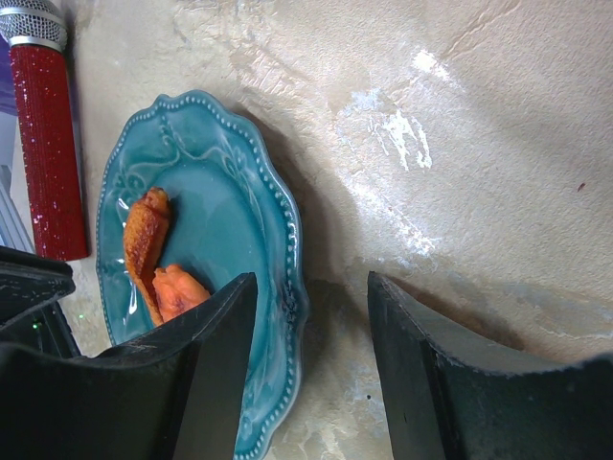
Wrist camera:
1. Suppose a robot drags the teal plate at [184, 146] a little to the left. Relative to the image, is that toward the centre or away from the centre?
Away from the centre
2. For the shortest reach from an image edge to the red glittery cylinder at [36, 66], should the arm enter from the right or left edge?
Left
